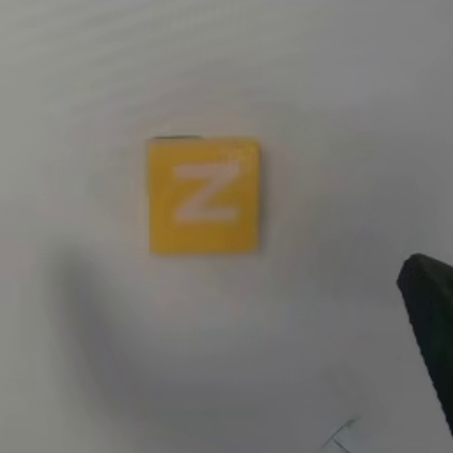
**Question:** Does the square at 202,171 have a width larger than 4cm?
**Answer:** No.

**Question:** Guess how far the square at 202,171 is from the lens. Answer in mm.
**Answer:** 149mm.

